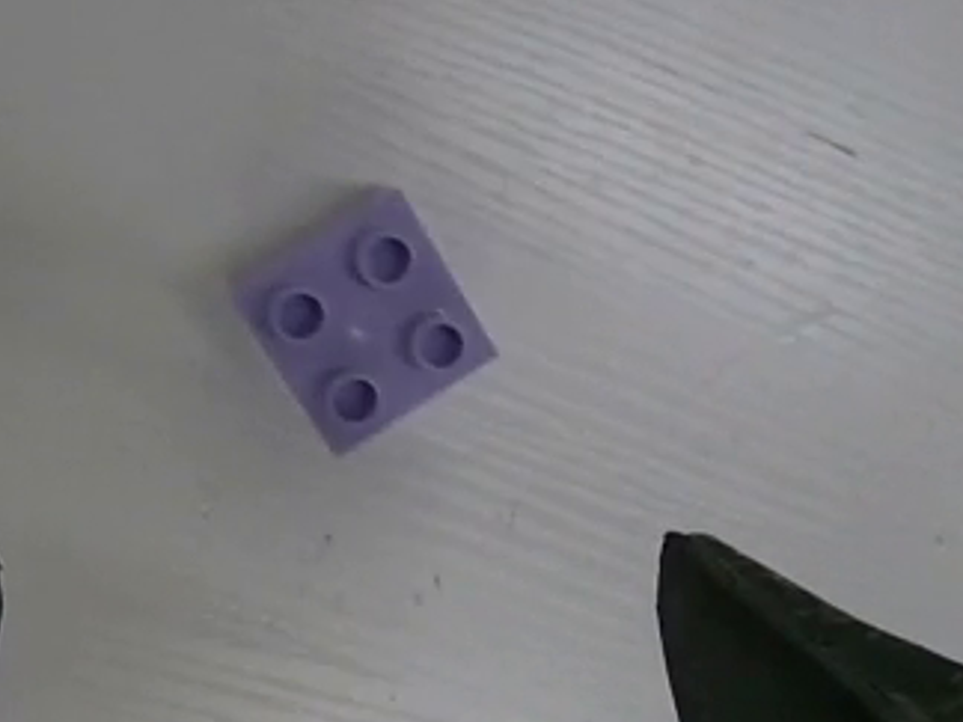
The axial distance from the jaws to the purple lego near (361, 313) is 5.0 centimetres.
